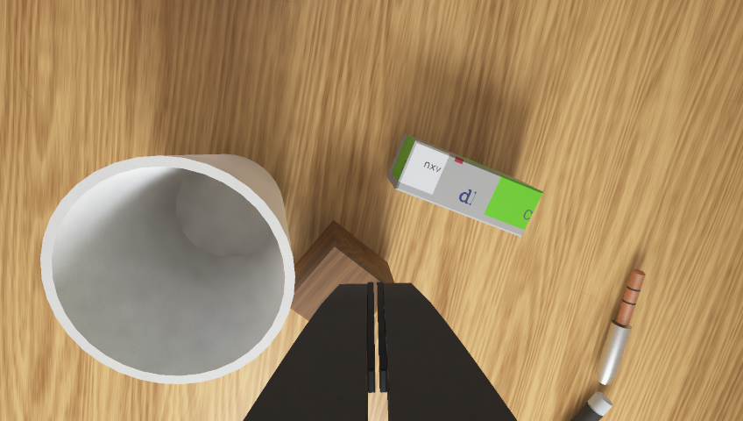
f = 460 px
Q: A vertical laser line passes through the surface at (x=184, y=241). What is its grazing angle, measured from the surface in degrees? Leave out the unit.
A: 9
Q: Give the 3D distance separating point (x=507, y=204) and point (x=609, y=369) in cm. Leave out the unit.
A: 12.1
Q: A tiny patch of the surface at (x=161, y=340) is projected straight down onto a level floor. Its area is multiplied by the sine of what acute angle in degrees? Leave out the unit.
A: 8
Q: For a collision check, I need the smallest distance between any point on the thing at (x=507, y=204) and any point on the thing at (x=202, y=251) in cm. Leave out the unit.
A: 4.5
